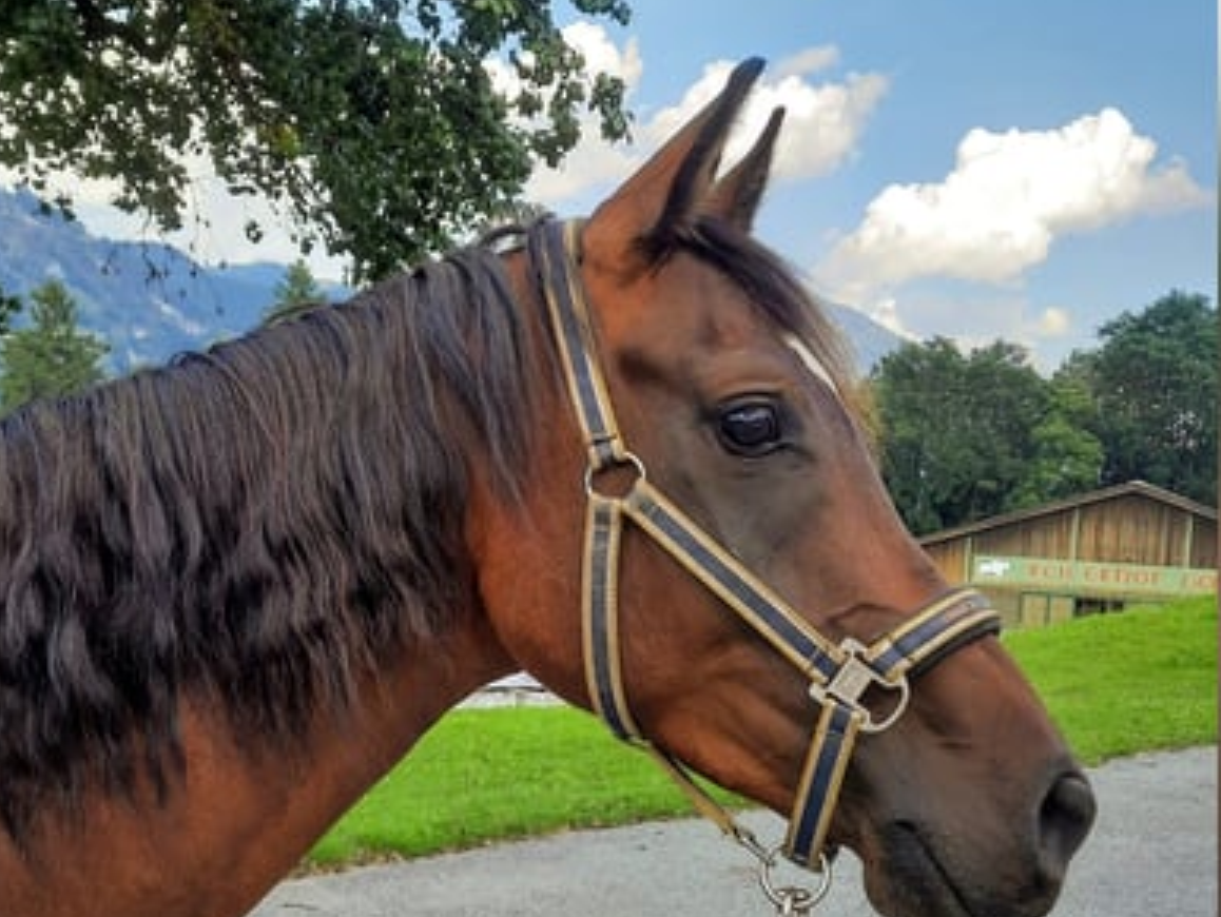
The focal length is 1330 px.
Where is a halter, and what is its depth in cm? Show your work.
Location: (732, 586)
Edge pixels: (529, 232), (846, 769)
Apparent size = sqrt((846 - 529)^2 + (769 - 232)^2) = 624 px
Physical size: about 44.4 cm
Distance from the camera = focal length * physical size / apparent size = 1330 * 44.4 / 624 = 94.6 cm
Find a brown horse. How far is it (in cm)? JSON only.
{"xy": [324, 643], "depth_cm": 93.3}
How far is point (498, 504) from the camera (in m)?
0.972
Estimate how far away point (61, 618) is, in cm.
88.7
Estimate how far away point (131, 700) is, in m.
0.902
